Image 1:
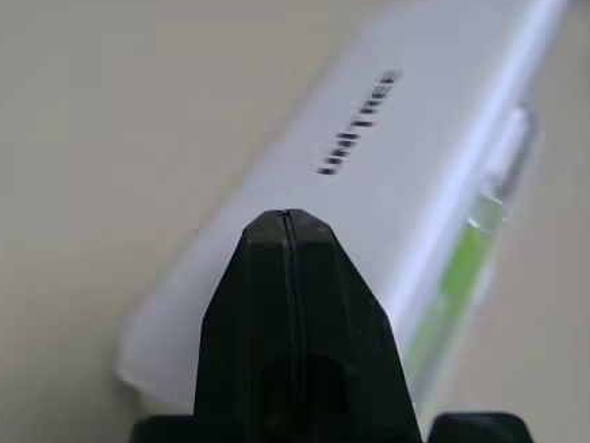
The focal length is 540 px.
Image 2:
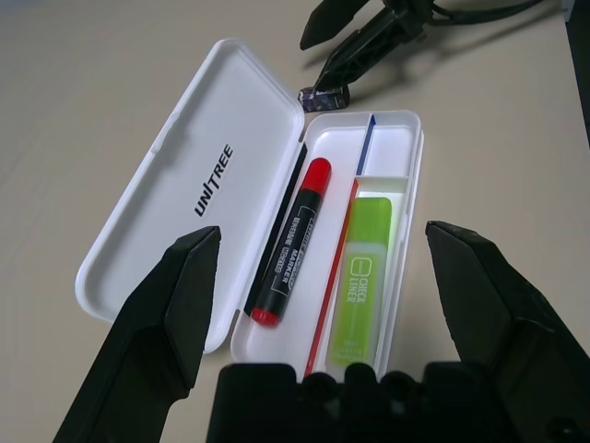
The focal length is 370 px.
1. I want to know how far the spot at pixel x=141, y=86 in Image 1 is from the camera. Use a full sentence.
The camera sees the spot at pixel x=141, y=86 in Image 1 at a depth of 0.235 metres.
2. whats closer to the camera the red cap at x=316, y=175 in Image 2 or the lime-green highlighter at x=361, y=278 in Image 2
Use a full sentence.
The nearer to the camera, of the red cap at x=316, y=175 in Image 2 and the lime-green highlighter at x=361, y=278 in Image 2, is the lime-green highlighter.
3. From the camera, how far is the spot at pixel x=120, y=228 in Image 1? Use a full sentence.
The distance between the lens and the spot at pixel x=120, y=228 in Image 1 is 0.195 metres.
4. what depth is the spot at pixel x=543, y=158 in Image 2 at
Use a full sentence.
The camera is separated from the spot at pixel x=543, y=158 in Image 2 by 0.228 metres.
